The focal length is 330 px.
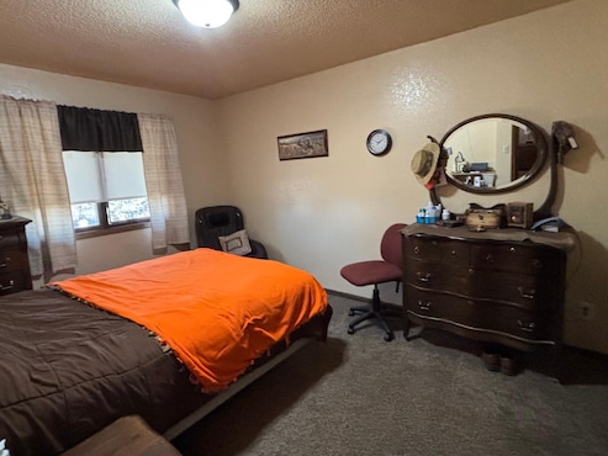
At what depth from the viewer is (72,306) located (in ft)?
6.50

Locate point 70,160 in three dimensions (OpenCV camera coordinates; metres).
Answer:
(-2.29, -0.67, 3.27)

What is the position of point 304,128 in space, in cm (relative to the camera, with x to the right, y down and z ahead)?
(1, -110, 357)

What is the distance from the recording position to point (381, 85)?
295cm

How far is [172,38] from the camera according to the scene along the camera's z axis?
2.38 m

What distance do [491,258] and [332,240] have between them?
5.85 feet

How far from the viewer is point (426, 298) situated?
8.10ft

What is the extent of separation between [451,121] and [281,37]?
1.51 meters

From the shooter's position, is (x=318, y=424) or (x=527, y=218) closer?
(x=318, y=424)

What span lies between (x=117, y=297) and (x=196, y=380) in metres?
0.81

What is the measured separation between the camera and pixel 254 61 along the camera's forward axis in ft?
9.55

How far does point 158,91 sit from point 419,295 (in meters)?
3.53

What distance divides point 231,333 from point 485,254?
1.66m

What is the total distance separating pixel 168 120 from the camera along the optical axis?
382cm

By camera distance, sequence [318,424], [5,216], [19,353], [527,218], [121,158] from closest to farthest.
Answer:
[19,353] → [318,424] → [527,218] → [5,216] → [121,158]

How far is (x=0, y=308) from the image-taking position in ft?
6.28

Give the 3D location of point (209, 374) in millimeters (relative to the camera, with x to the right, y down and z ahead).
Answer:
(-450, 692, 1626)

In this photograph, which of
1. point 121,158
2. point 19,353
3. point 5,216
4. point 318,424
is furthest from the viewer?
point 121,158

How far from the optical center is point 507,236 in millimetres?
2098

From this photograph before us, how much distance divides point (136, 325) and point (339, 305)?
2.20 meters

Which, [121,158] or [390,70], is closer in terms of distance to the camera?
[390,70]

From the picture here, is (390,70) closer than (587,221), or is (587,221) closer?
(587,221)

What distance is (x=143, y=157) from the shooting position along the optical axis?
144 inches
